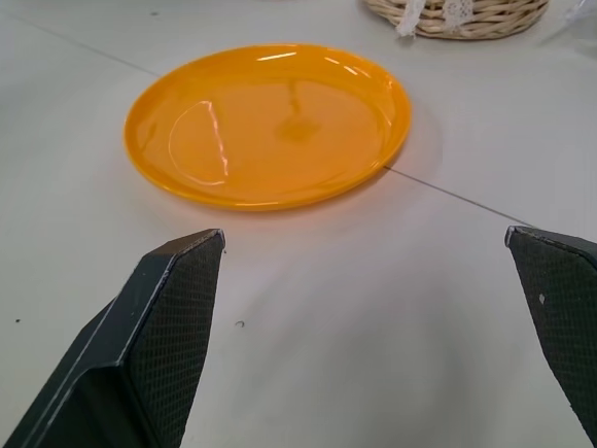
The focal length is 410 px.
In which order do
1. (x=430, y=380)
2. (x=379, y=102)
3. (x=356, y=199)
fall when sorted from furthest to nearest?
(x=379, y=102)
(x=356, y=199)
(x=430, y=380)

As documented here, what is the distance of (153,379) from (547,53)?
442 millimetres

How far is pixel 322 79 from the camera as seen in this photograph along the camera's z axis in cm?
33.8

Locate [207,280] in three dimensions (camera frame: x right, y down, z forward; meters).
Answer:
(-0.020, 0.012, 0.090)

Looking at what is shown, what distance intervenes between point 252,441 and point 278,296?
0.07 m

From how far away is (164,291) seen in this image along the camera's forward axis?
6.9 centimetres

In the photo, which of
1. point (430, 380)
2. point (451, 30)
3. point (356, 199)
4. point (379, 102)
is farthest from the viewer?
point (451, 30)

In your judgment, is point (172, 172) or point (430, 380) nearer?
point (430, 380)

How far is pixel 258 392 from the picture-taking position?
169 mm

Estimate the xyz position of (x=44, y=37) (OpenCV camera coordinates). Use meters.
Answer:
(-0.278, -0.204, 0.443)

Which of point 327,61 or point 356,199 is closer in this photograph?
point 356,199

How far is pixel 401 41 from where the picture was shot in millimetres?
395

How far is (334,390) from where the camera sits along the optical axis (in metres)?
0.17

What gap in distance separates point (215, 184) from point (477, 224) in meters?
0.16

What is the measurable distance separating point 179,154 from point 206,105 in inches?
2.62

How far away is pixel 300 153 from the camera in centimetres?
28.1

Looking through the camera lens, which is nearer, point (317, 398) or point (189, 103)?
point (317, 398)

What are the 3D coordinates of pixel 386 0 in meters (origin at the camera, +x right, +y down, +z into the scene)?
(0.086, -0.218, 0.390)

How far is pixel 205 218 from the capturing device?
24.6 centimetres

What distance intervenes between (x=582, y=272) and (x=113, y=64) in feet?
1.40

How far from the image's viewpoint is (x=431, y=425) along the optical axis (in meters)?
0.15

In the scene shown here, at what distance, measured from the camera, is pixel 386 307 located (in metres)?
0.20

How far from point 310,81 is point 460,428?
0.28m
